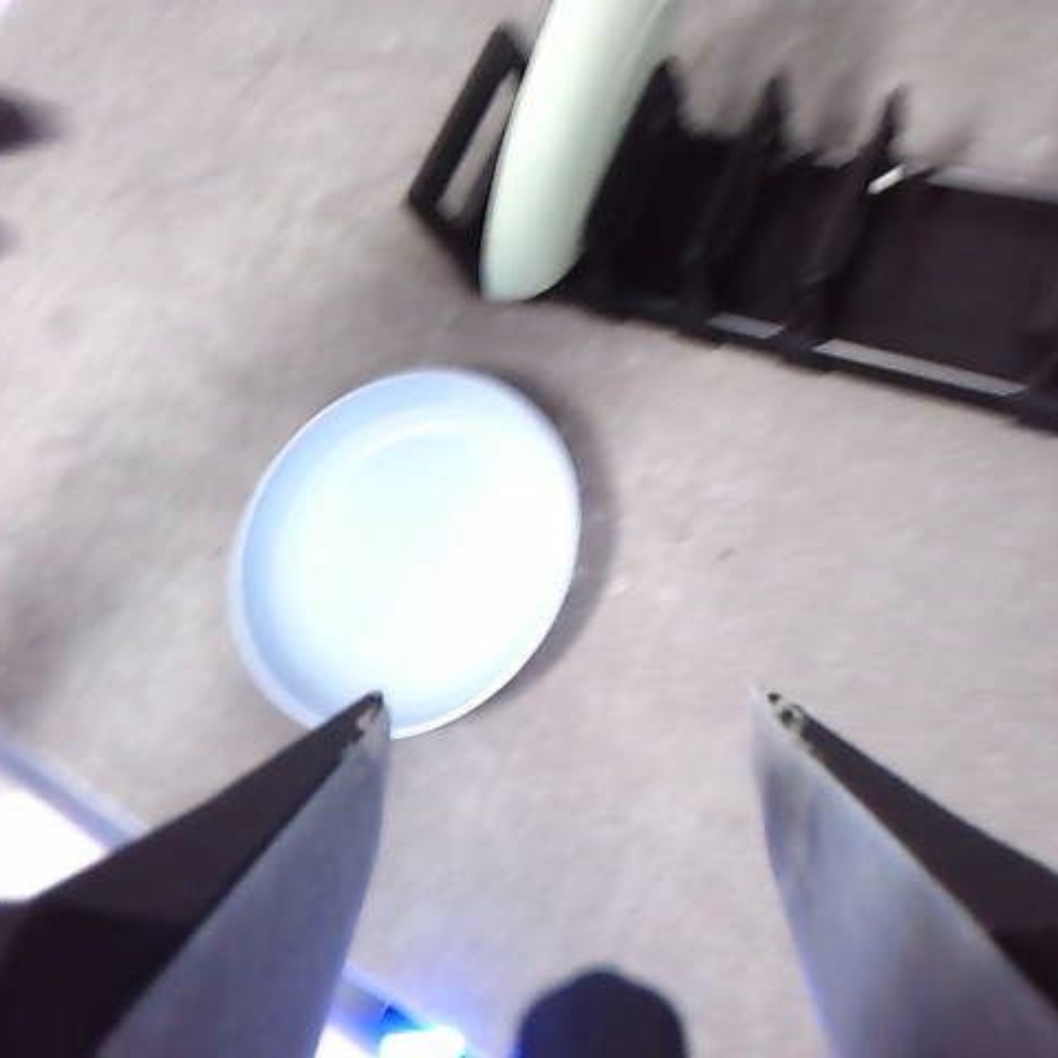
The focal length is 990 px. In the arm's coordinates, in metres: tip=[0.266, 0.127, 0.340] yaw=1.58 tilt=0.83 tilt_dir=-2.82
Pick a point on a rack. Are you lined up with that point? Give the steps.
Rack: pixel (924, 265)
Going straight down, the gripper lands at: (822, 880)
Gap right in the image ≈ 0.075 m
Gap up in the image ≈ 0.280 m
Image right, in the arm's axes = (cos(yaw), sin(yaw)) = (cos(1.58), sin(1.58)) = (-0.009, 1.000)
Image up, in the arm's axes = (-sin(yaw), cos(yaw)) = (-1.000, -0.009)
Move = gap right · image right + gap up · image up = 0.075 · (-0.009, 1.000) + 0.280 · (-1.000, -0.009) = (-0.281, 0.072) m
Target = tip + move = (0.266, 0.127) + (-0.281, 0.072) = (-0.015, 0.199) m
Length of the move = √((-0.281)² + 0.072²) = 0.290 m
Lined up (within 0.02 m)? 0.290 ≥ 0.02, so no
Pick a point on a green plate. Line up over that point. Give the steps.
Green plate: pixel (560, 144)
Going straight down, the gripper lands at: (822, 880)
Gap right in the image ≈ -0.066 m
Gap up in the image ≈ 0.271 m
Image right, in the arm's axes = (cos(yaw), sin(yaw)) = (cos(1.58), sin(1.58)) = (-0.009, 1.000)
Image up, in the arm's axes = (-sin(yaw), cos(yaw)) = (-1.000, -0.009)
Move = gap right · image right + gap up · image up = -0.066 · (-0.009, 1.000) + 0.271 · (-1.000, -0.009) = (-0.270, -0.068) m
Target = tip + move = (0.266, 0.127) + (-0.270, -0.068) = (-0.004, 0.059) m
Length of the move = √((-0.270)² + (-0.068)²) = 0.278 m
Lined up before the move (within 0.02 m)? 0.278 ≥ 0.02, so no
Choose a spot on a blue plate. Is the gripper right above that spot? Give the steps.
Blue plate: pixel (411, 549)
Going straight down, the gripper lands at: (822, 880)
Gap right in the image ≈ -0.203 m
Gap up in the image ≈ 0.171 m
Image right, in the arm's axes = (cos(yaw), sin(yaw)) = (cos(1.58), sin(1.58)) = (-0.009, 1.000)
Image up, in the arm's axes = (-sin(yaw), cos(yaw)) = (-1.000, -0.009)
Move = gap right · image right + gap up · image up = -0.203 · (-0.009, 1.000) + 0.171 · (-1.000, -0.009) = (-0.169, -0.205) m
Target = tip + move = (0.266, 0.127) + (-0.169, -0.205) = (0.097, -0.078) m
Length of the move = √((-0.169)² + (-0.205)²) = 0.266 m
Lined up (within 0.02 m)? 0.266 ≥ 0.02, so no
